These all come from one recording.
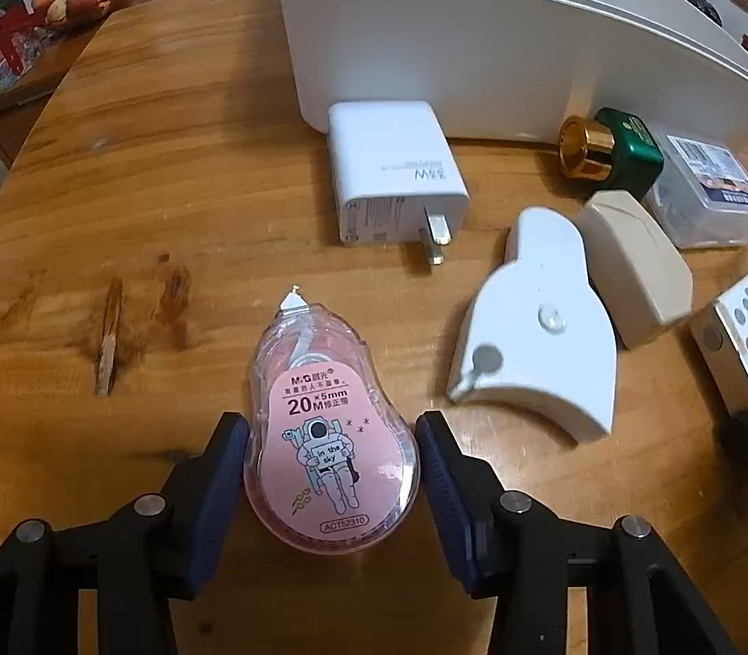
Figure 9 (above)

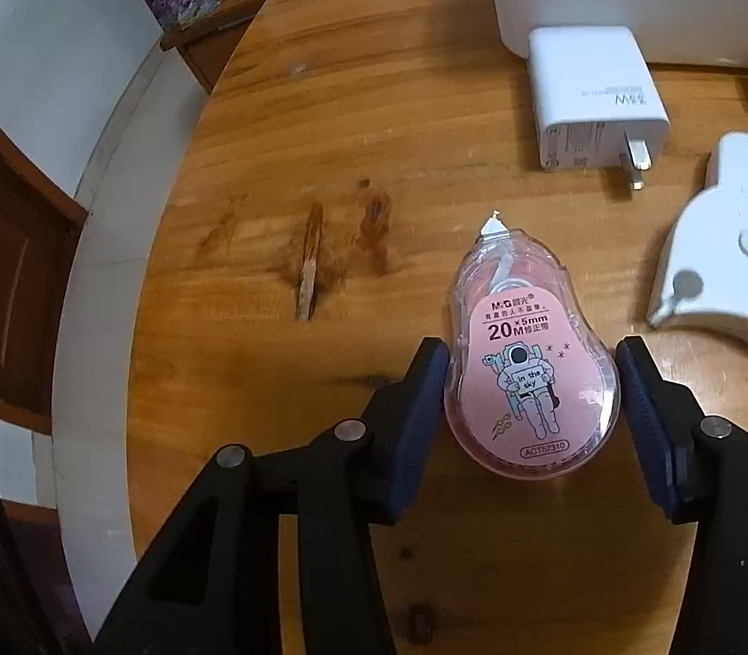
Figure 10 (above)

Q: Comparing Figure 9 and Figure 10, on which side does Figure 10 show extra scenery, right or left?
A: Left
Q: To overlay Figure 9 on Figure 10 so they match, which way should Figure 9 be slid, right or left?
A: Right
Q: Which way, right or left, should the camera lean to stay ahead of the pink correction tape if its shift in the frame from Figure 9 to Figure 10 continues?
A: Right
